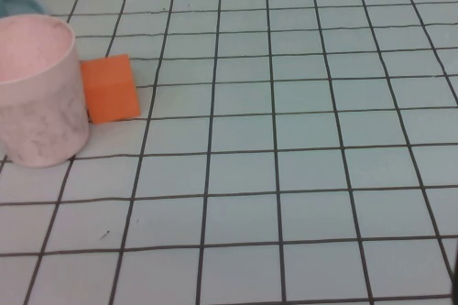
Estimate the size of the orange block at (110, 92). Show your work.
Actual size ≈ 4.8 cm
Opposite edges: (103, 58), (116, 120)
Size in pixels = sqrt((116 - 103)^2 + (120 - 58)^2) = 63 px
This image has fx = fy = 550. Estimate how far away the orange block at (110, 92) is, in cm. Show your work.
Depth = focal length * actual size / size in pixels = 550 * 4.8 / 63 = 41.9 cm
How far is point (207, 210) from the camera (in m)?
0.363
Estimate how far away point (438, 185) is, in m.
0.378
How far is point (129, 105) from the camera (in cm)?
42.4
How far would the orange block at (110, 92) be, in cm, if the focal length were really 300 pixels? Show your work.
Depth = focal length * actual size / size in pixels = 300 * 4.8 / 63 = 22.9 cm
